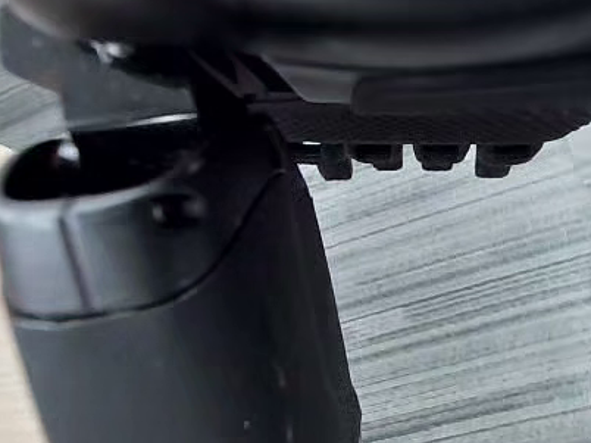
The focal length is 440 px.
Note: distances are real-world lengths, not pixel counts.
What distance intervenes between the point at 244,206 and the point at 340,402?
0.119 feet

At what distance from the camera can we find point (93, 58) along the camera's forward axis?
0.178 ft

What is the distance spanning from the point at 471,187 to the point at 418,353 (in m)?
0.246

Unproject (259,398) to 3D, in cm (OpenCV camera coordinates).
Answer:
(-0.4, 1.8, 4.5)

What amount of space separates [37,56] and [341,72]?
1.36 inches

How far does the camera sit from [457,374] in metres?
0.544

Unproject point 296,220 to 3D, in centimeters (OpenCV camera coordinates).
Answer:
(0.0, 0.0, 6.6)

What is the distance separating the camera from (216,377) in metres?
0.044

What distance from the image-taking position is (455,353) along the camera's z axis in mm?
552

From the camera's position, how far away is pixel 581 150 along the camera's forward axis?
54.3cm

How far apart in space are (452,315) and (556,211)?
19.6 cm

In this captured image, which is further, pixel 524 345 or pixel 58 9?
pixel 524 345

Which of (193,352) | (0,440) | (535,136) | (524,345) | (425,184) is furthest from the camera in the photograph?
(425,184)

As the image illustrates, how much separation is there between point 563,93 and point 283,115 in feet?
0.135

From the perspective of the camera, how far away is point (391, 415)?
57.2cm

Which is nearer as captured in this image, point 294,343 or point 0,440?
point 294,343

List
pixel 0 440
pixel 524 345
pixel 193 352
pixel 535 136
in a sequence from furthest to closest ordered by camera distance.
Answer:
1. pixel 524 345
2. pixel 0 440
3. pixel 535 136
4. pixel 193 352

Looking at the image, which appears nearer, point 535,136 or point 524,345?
point 535,136

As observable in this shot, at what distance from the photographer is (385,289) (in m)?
0.623

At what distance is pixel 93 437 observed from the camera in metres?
0.050

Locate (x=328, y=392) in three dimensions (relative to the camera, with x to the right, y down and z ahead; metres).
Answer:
(0.005, 0.024, 0.061)

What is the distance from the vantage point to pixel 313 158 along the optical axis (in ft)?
0.310
